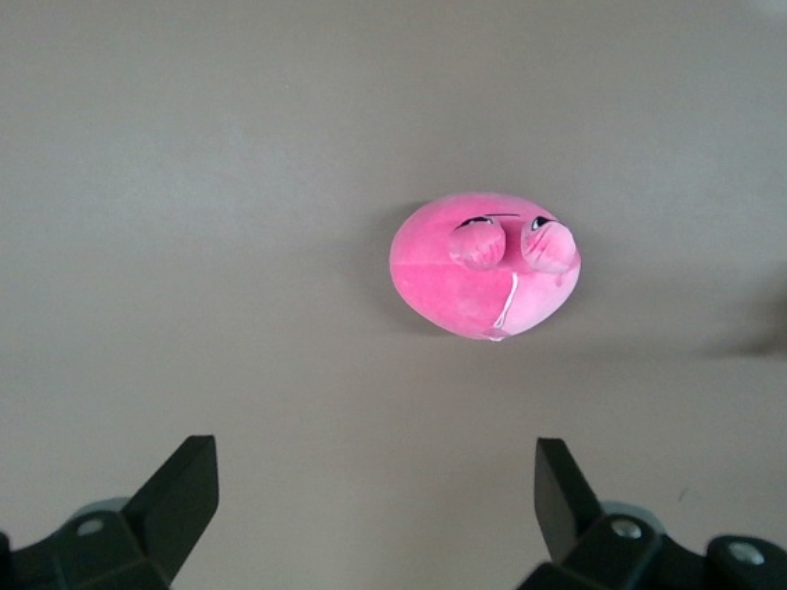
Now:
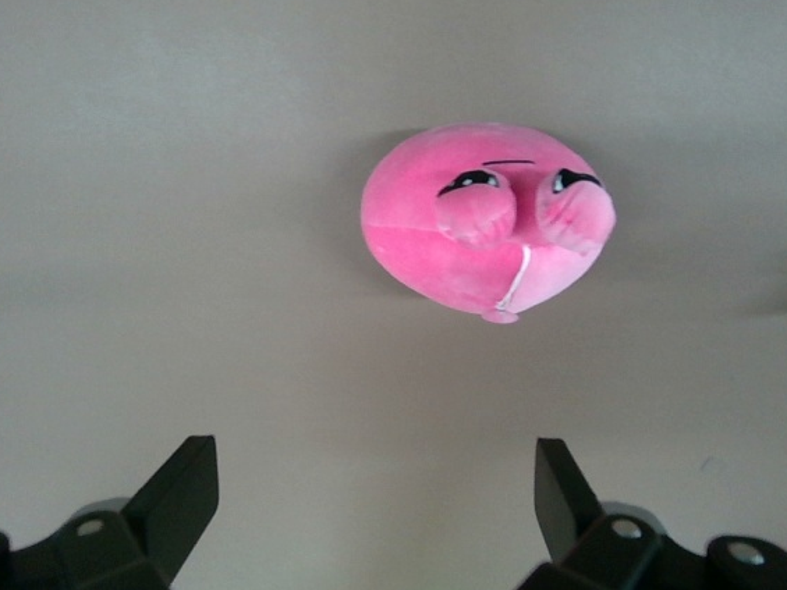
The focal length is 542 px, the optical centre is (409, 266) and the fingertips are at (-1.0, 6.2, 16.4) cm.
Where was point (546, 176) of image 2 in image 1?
[527, 221]
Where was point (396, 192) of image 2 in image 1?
[418, 238]
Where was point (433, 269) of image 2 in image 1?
[445, 295]
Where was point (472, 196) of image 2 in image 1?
[475, 229]
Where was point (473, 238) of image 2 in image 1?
[475, 257]
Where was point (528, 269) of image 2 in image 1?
[516, 292]
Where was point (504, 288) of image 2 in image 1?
[499, 309]
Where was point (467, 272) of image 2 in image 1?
[471, 296]
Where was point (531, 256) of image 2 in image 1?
[518, 281]
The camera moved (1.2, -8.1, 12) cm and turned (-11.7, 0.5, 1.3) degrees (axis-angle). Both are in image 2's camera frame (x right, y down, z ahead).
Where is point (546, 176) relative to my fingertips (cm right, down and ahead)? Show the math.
Same point in image 1: (527, 221)
Lens distortion: small
Corrected for the turn = (527, 221) rotated by (11.7, -0.5, -1.3) degrees = (524, 103)
Parallax in y = 103 - 176 = -73 px
Pixels from centre = 103 - 266 = -163 px
Depth = (focal length * move down - pixels from centre * move ahead) / parallax = (542 * (-8.1) - (-163) * 12) / (-73) = (-4390.2 - (-1956)) / (-73) = -2434.2 / (-73) = 33.3 cm
Right of the camera = (x - centre x) * depth / focal length = (546 - 409) * 33.3 / 542 = 8.4 cm
Down from the camera = (y - centre y) * depth / focal length = (176 - 266) * 33.3 / 542 = -5.5 cm
Offset = (right, down, depth) - fingertips = (8.4, -5.5, 33.3) - (-1.0, 6.2, 16.4) = (9.4, -11.7, 16.9) cm
Between the fingers? no
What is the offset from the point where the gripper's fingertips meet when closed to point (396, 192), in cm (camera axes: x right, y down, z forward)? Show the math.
Same point in image 1: (418, 238)
Lens distortion: small
Corrected for the turn = (418, 238) rotated by (11.7, -0.5, -1.3) degrees = (412, 124)
Parallax in y = 124 - 192 = -68 px
Pixels from centre = 124 - 266 = -142 px
Depth = (focal length * move down - pixels from centre * move ahead) / parallax = (542 * (-8.1) - (-142) * 12) / (-68) = (-4390.2 - (-1704)) / (-68) = -2686.2 / (-68) = 39.5 cm
Right of the camera = (x - centre x) * depth / focal length = (396 - 409) * 39.5 / 542 = -0.9 cm
Down from the camera = (y - centre y) * depth / focal length = (192 - 266) * 39.5 / 542 = -5.4 cm
Offset = (right, down, depth) - fingertips = (-0.9, -5.4, 39.5) - (-1.0, 6.2, 16.4) = (0.1, -11.6, 23.1) cm
Between the fingers? no
